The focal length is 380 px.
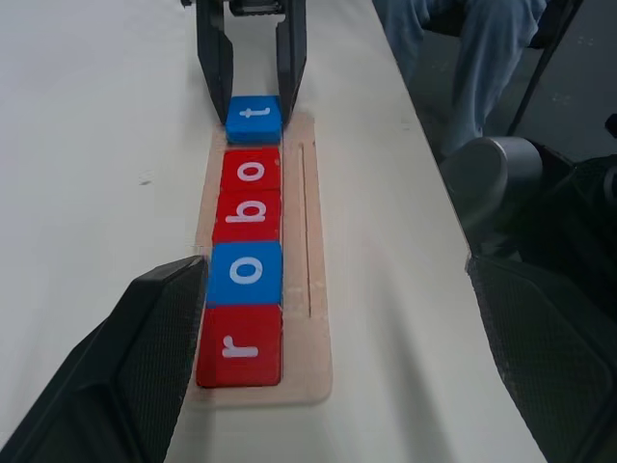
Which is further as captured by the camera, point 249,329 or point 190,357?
point 249,329

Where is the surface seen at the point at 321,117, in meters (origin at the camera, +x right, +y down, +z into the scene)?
(0.008, -0.070, 0.228)

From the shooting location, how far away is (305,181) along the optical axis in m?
0.192

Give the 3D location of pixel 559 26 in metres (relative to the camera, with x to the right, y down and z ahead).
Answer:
(0.657, -0.542, 0.983)

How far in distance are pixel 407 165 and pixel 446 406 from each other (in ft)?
0.394

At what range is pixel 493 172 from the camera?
1.149 feet

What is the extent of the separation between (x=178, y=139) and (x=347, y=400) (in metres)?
0.169

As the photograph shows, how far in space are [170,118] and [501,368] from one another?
0.220 metres

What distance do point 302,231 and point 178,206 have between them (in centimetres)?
6.6

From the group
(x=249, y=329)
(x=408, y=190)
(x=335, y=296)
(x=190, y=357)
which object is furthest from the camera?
(x=408, y=190)

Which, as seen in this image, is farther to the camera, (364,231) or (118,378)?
(364,231)

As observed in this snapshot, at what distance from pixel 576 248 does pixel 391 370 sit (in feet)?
0.792

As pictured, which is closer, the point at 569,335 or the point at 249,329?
the point at 569,335

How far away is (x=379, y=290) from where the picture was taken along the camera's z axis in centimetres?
16.1

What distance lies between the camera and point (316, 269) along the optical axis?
160mm

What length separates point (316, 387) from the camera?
133 mm

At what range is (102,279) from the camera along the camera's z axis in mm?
170

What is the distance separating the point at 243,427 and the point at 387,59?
0.242 meters

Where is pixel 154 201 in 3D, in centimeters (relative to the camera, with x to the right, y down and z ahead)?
(-7.8, -1.7, 19.5)

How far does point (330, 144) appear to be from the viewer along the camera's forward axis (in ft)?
0.704

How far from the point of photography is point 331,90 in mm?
244

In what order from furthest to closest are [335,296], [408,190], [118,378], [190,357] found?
[408,190] → [335,296] → [190,357] → [118,378]

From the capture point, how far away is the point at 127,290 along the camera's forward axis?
0.249 feet
